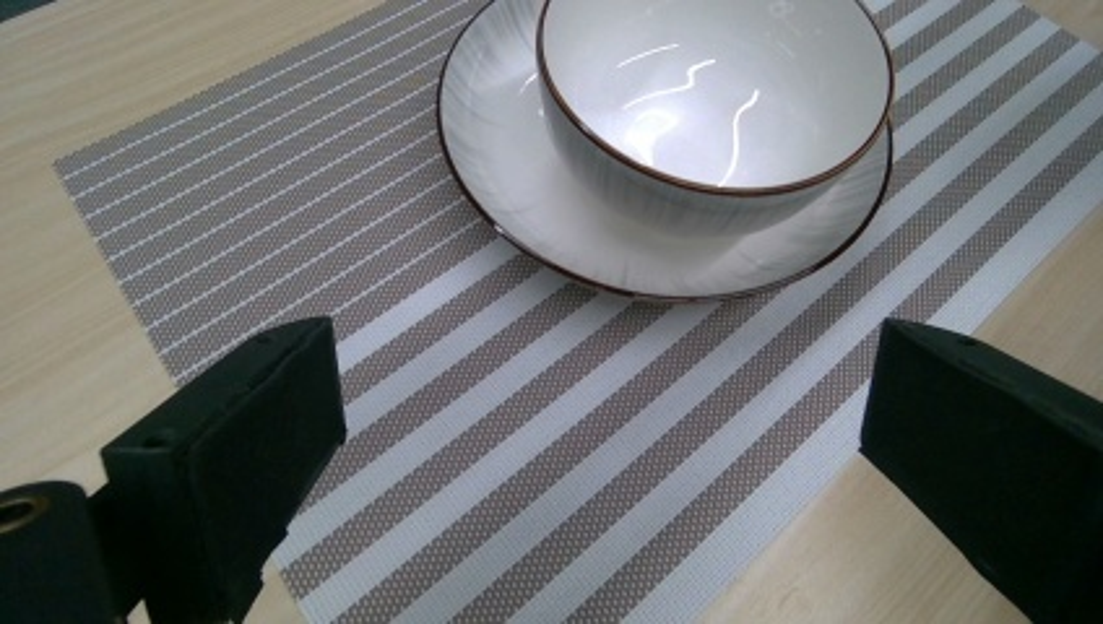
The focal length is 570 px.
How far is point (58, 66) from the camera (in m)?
0.270
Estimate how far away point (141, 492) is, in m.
0.057
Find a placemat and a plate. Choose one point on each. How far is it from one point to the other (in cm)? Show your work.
Placemat: at (547, 440), depth ≈ 20.0 cm
Plate: at (521, 196), depth ≈ 23.1 cm
Offset across the image ≈ 9.4 cm
Depth offset = 23.1 − 20.0 = 3.1 cm
Straight-line distance = √(offset across the image² + depth offset²) = √(9.4² + 3.1²) = 9.9 cm
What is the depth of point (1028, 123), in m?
0.270
